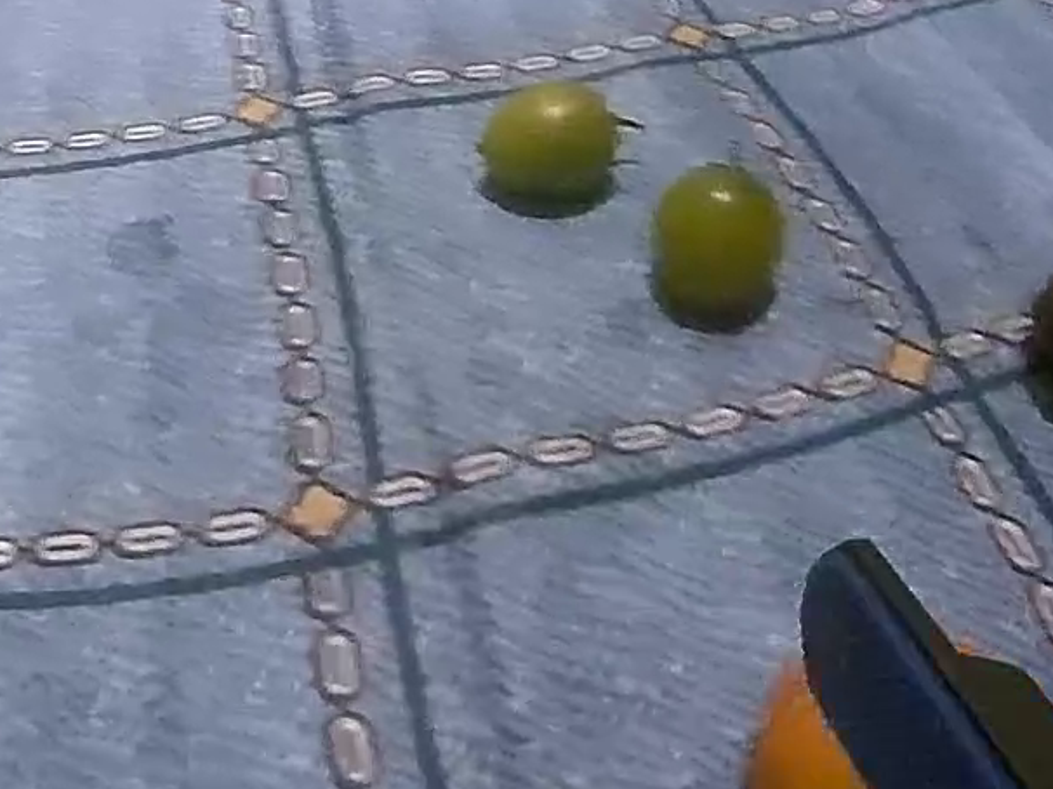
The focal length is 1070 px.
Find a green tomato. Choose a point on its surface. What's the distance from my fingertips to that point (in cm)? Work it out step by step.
Where the fingertips would meet: at (366, 537), depth ≈ 13.1 cm
Green tomato: at (720, 226), depth ≈ 20.9 cm
Forward = object depth − fingertip depth = 20.9 − 13.1 = 7.8 cm
Right of the fingertips ≈ 7.2 cm
Down from the fingertips ≈ -4.1 cm
Distance = √(forward² + right² + down²) = √(7.8² + 7.2² + (-4.1)²) = 11.4 cm
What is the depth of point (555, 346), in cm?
21.8
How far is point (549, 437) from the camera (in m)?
0.200
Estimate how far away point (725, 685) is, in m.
0.159
